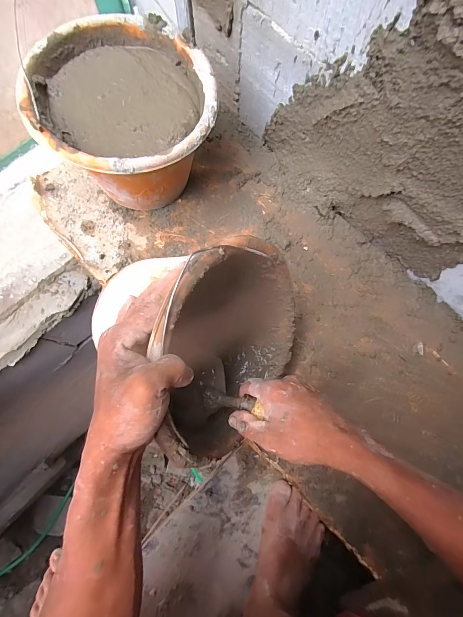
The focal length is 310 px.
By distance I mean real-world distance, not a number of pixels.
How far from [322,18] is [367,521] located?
0.67m

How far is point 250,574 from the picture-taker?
1.571 feet

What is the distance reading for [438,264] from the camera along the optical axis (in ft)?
1.60

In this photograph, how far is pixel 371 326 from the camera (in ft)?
1.73

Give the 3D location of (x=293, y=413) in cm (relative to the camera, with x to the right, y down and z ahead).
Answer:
(5.9, 9.9, 29.6)

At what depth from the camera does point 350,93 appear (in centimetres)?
39.5

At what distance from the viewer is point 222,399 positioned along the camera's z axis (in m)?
0.37

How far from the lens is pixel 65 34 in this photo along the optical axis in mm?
428

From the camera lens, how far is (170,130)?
41.9cm

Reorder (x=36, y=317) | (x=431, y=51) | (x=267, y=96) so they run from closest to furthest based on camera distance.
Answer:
(x=431, y=51) < (x=267, y=96) < (x=36, y=317)

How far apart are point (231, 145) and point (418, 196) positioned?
34.5 cm

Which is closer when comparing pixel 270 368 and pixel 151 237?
pixel 270 368

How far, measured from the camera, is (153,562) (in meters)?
0.47

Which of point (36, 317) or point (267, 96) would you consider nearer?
point (267, 96)

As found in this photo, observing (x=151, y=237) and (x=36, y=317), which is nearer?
(x=151, y=237)

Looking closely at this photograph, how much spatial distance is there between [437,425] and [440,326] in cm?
16.4

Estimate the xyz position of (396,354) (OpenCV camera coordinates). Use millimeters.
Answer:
(273, 77, 521)

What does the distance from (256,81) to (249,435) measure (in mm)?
540

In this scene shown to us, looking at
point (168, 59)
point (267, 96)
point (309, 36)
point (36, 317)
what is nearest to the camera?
point (309, 36)

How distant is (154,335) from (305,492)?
1.226 feet

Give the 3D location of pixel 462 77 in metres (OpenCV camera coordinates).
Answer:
(0.213, -0.213, 0.289)

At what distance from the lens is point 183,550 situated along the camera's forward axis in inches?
18.84

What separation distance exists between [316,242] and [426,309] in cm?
22.1
